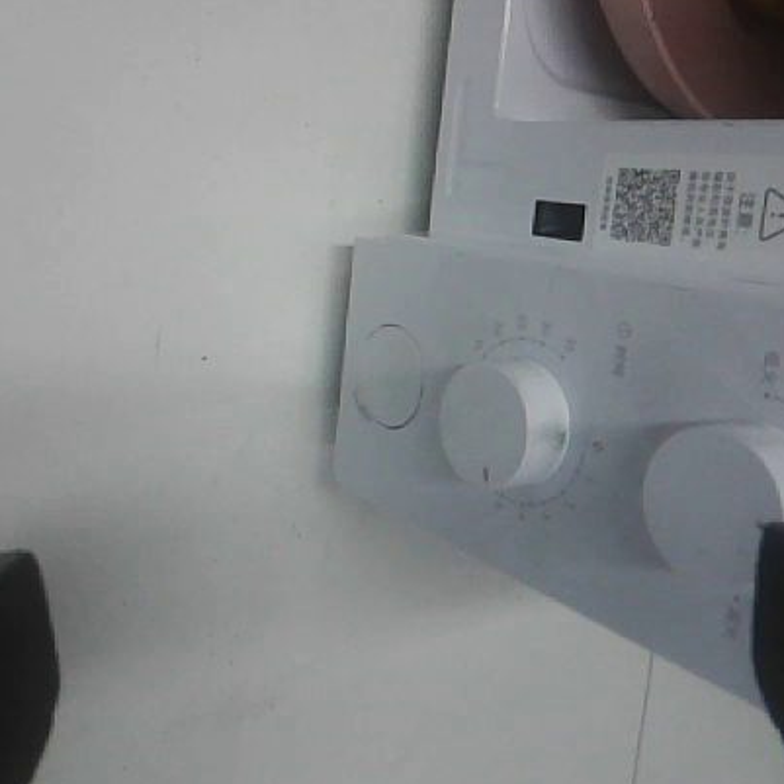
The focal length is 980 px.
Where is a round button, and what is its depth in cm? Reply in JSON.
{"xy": [390, 374], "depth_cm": 31.8}
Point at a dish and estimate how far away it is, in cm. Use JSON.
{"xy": [653, 16], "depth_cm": 32.0}
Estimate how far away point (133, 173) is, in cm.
30.5
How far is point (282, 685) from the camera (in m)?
0.394
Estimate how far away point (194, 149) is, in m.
0.315
